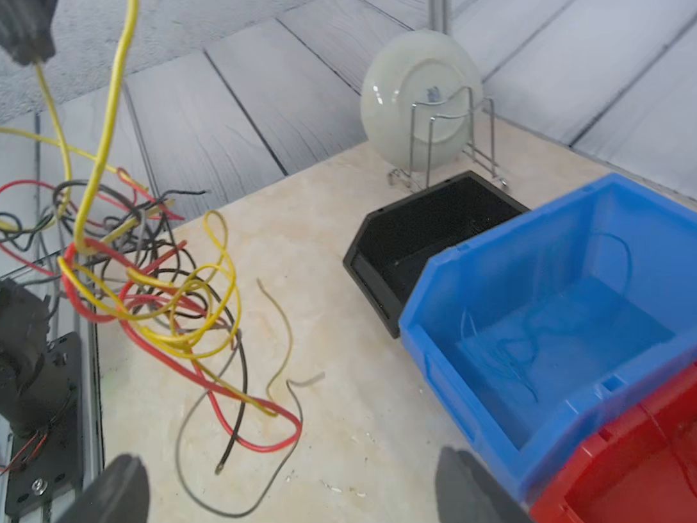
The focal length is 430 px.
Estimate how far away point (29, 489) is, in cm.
40.4
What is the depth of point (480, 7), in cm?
69.2
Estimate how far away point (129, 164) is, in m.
0.684
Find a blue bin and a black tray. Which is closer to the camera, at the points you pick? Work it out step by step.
Blue bin: pixel (556, 315), depth ~ 42.1 cm
Black tray: pixel (415, 227), depth ~ 51.1 cm
Comparison: 42.1 < 51.1
Closer: blue bin
